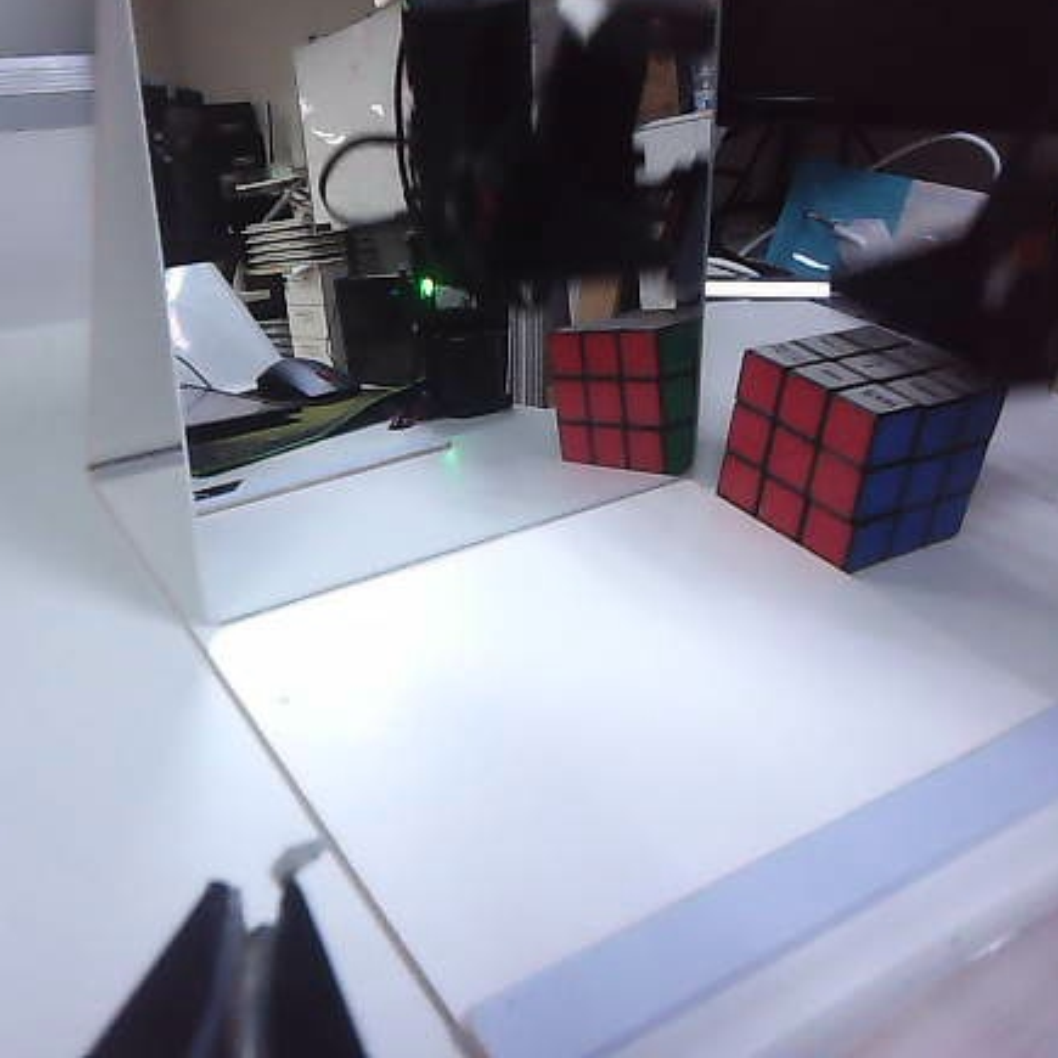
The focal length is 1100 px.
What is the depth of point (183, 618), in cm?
32.4
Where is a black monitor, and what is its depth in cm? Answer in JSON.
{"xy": [874, 6], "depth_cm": 57.5}
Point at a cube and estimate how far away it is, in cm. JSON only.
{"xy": [626, 370], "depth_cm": 38.5}
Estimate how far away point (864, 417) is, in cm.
32.7
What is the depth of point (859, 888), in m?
0.24
